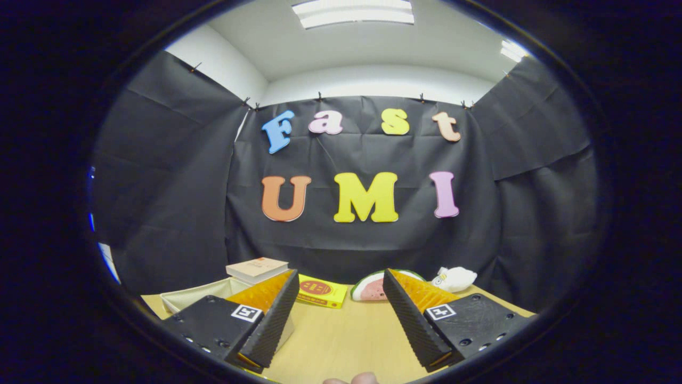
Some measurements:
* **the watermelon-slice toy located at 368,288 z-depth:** 552mm
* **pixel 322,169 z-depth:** 1019mm
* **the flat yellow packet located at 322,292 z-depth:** 552mm
